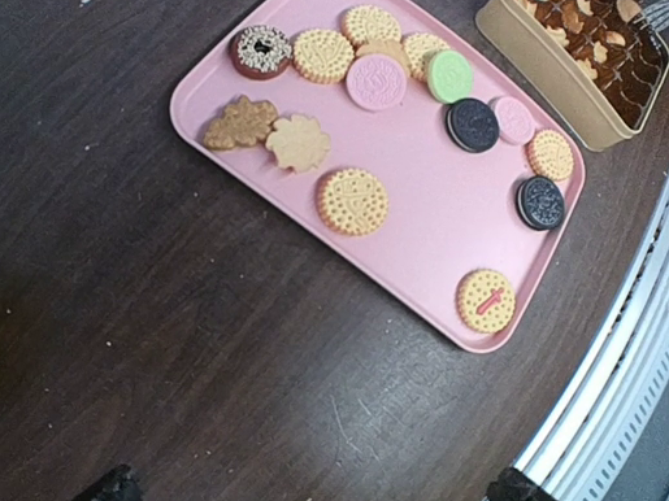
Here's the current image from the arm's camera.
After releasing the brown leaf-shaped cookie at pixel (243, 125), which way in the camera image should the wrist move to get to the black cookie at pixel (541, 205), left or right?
right
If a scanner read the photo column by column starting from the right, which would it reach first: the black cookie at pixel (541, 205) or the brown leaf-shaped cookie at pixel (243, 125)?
the black cookie
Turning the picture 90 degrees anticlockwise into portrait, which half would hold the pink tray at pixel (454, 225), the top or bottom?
top
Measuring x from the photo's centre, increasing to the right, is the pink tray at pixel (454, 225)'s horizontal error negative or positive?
positive
